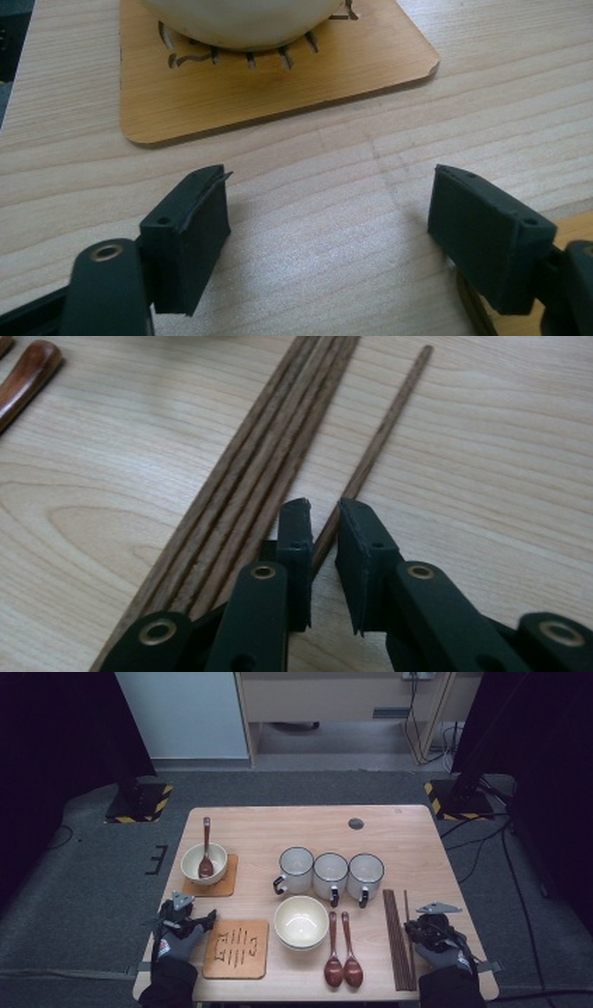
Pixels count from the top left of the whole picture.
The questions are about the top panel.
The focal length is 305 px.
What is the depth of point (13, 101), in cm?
13.3
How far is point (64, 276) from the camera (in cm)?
9.7
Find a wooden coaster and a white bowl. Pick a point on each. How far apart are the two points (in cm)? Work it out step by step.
Wooden coaster: at (231, 98), depth ≈ 12.9 cm
White bowl: at (239, 21), depth ≈ 10.6 cm
Offset across the image ≈ 2.3 cm
Depth offset = 12.9 − 10.6 = 2.3 cm
Total distance = √(offset across the image² + depth offset²) = √(2.3² + 2.3²) = 3.3 cm
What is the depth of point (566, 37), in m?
0.151
